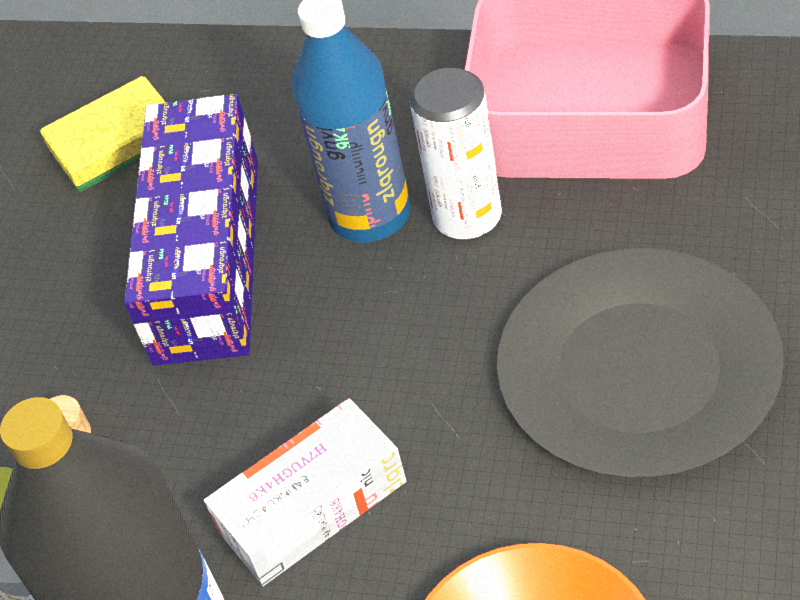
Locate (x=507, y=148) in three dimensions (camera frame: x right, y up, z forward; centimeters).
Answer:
(8.2, 11.5, 118.4)

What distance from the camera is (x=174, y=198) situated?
3.742 feet

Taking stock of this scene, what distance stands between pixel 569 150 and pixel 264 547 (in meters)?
0.393

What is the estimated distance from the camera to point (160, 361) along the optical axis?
113.9cm

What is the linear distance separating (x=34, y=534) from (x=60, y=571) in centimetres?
2.3

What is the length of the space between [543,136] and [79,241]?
376 mm

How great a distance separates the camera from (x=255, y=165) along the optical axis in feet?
4.087

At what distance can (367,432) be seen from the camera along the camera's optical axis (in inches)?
40.41

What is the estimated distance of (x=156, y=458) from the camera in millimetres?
1091

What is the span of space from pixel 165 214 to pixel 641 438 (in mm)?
378

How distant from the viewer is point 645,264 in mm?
1119

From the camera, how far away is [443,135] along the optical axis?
1084mm

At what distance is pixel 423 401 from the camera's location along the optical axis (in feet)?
3.571

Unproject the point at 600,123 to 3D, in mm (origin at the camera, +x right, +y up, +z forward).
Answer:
(148, 130, 1148)

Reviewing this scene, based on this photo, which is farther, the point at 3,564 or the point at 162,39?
the point at 162,39

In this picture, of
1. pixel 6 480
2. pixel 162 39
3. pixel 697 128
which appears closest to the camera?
pixel 6 480
